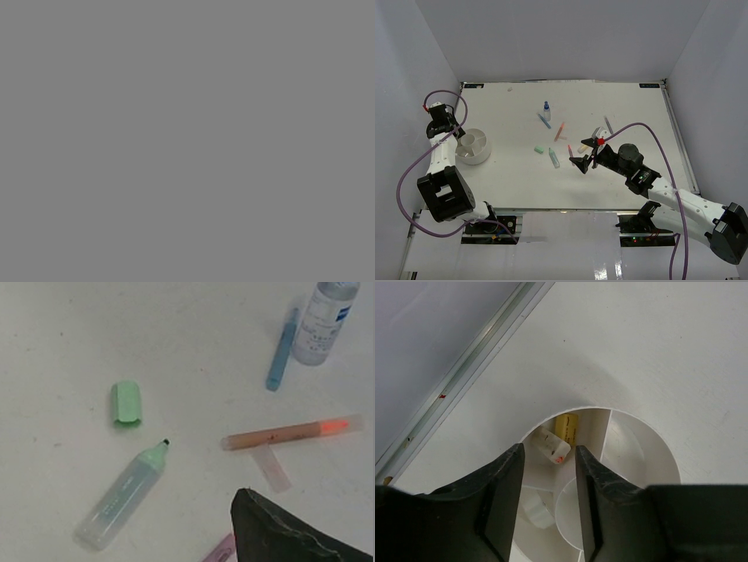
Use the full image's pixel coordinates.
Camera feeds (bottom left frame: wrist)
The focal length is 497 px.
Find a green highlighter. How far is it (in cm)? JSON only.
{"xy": [123, 499], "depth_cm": 36.3}
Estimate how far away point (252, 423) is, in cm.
41.4
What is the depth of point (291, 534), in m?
0.106
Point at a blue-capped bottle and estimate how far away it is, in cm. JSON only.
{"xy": [331, 300], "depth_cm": 39.0}
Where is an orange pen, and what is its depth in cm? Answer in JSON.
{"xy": [291, 434], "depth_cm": 39.9}
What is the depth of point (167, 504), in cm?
37.2
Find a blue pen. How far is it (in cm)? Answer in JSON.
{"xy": [281, 349], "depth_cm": 45.2}
